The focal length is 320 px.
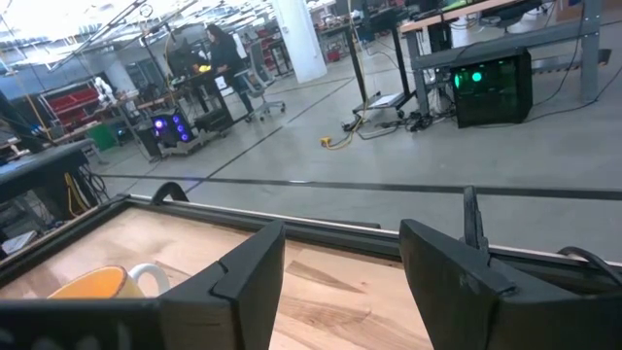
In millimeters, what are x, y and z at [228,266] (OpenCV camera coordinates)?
(-19, 20, 71)

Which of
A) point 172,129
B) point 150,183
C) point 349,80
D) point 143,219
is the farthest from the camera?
point 349,80

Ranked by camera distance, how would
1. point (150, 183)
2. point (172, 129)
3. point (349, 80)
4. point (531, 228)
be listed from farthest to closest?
1. point (349, 80)
2. point (172, 129)
3. point (150, 183)
4. point (531, 228)

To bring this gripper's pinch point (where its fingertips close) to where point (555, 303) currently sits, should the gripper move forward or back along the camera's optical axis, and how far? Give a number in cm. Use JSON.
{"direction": "back", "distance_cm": 6.2}

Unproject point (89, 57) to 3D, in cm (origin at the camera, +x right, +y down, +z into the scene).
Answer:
(-293.4, -156.4, 412.7)

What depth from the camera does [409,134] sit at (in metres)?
2.598

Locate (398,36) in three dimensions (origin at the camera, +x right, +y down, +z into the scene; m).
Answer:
(0.743, -1.193, 2.683)

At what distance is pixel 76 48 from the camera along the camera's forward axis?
4.041m

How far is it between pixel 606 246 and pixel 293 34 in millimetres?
4377

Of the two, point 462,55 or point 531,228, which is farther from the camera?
point 462,55

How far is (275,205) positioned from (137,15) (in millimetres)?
3713

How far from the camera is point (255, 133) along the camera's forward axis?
3996 mm

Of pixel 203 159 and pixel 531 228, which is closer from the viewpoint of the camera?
pixel 531 228

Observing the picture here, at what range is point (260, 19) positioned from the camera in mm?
4720

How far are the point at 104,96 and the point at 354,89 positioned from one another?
3.364 m

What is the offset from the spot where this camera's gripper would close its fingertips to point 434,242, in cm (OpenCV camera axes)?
(2.2, -0.1, -2.5)

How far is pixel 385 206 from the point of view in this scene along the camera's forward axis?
1814 mm

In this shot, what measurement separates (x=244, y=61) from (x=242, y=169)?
1.877 m

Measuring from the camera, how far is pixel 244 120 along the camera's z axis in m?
4.700

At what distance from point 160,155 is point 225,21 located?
82.84 inches

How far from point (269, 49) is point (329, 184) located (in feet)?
11.279

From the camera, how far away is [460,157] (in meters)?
2.042

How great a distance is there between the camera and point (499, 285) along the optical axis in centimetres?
6.1

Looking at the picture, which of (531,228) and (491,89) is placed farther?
(491,89)

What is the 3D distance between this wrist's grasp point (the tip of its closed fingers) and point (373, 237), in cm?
24.3

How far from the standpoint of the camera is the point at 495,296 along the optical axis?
6.0 centimetres

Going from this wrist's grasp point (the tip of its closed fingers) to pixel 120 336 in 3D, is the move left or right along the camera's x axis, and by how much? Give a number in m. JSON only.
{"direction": "left", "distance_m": 0.033}
